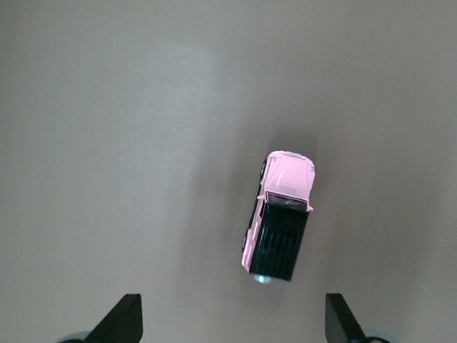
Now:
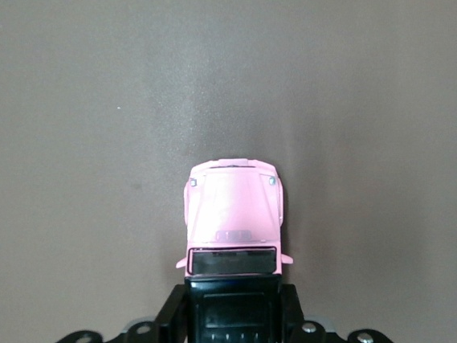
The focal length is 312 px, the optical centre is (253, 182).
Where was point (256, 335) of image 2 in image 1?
moved
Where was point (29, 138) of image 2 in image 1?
[160, 318]
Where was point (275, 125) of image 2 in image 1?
[286, 338]
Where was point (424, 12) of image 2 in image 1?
[367, 302]
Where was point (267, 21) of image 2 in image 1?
[296, 290]
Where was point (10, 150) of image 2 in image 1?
[149, 321]
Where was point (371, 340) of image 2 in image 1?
on the gripper
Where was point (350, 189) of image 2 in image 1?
out of view
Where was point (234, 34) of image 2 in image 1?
[279, 293]
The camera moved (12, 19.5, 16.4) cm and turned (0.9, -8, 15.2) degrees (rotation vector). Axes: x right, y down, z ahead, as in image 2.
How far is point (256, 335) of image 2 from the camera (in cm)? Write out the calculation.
In image 1: it moved, so can't triangulate
Depth ≈ 13.9 cm
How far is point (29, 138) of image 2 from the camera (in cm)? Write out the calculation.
In image 1: (160, 318)
Lens distortion: small
With the camera's turn undone = (160, 318) rotated by (-0.9, 8, -15.2) degrees = (243, 334)
Shift in x = 243 − 29 = 214 px
Pixels from centre = 243 − 253 = -10 px
Depth = (focal length × move right − pixels from centre × move ahead) ÷ shift = (312 × 12 − (-10) × 16.4) ÷ 214 = (3744 − (-164)) ÷ 214 = 3908 ÷ 214 = 18.3 cm
